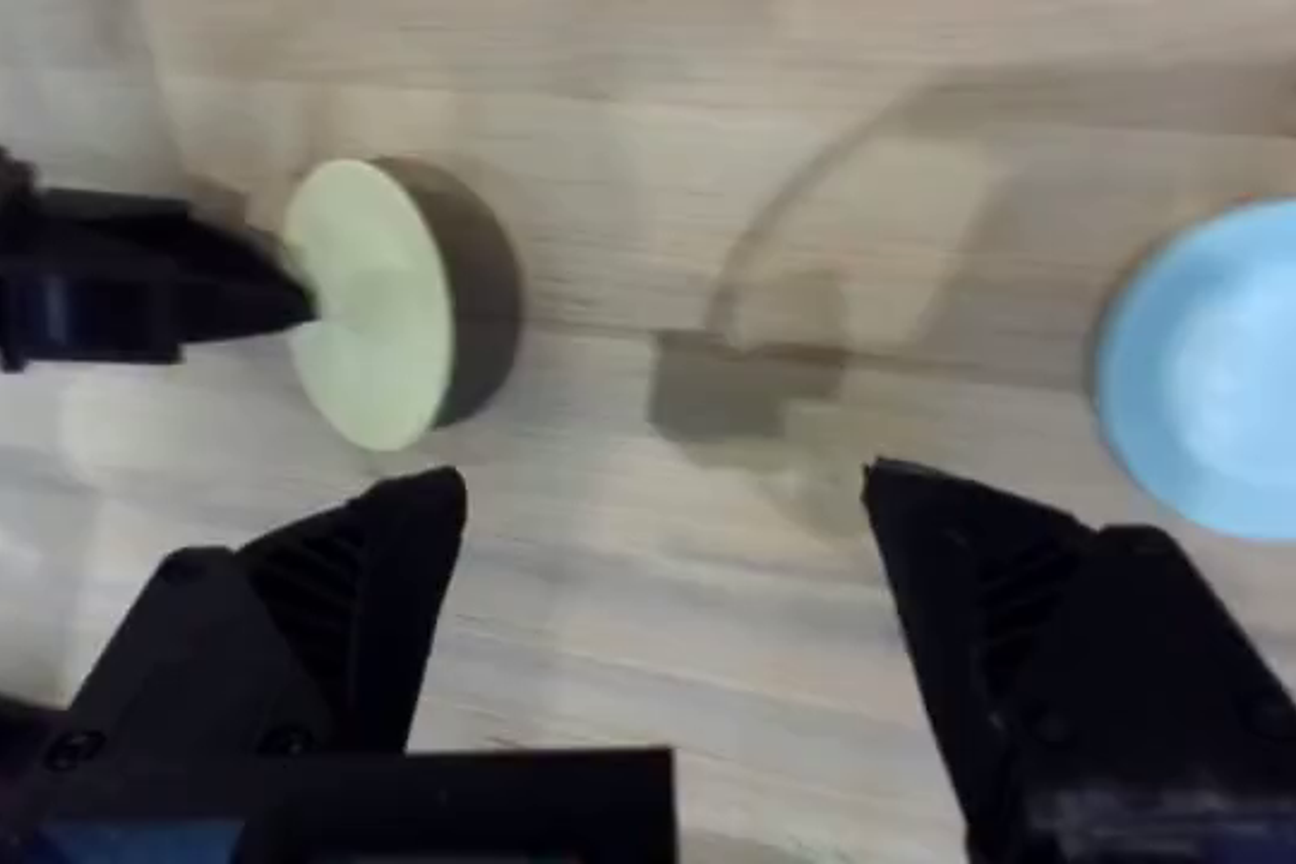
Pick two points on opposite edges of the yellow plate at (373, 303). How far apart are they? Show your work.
True size ≈ 11.4 cm
Edges: (362, 162), (376, 450)
Size in the image = √((376 - 362)² + (450 - 162)²) = 288 px
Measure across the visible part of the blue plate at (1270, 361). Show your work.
True size ≈ 11.4 cm
Edges: (1252, 205), (1252, 538)
Size in the image = 538 - 205 = 333 px
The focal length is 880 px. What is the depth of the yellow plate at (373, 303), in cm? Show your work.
Depth = focal length · true size / size in the image = 880 · 11.4 / 288 = 34.8 cm
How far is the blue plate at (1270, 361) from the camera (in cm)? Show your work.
Depth = focal length · true size / size in the image = 880 · 11.4 / 333 = 30.1 cm
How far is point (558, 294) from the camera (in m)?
0.355
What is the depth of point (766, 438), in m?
0.349
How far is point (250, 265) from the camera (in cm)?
35.4
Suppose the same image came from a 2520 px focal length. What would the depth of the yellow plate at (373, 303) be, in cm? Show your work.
Depth = focal length · true size / size in the image = 2520 · 11.4 / 288 = 99.8 cm
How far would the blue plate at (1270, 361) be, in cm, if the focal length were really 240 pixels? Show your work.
Depth = focal length · true size / size in the image = 240 · 11.4 / 333 = 8.2 cm
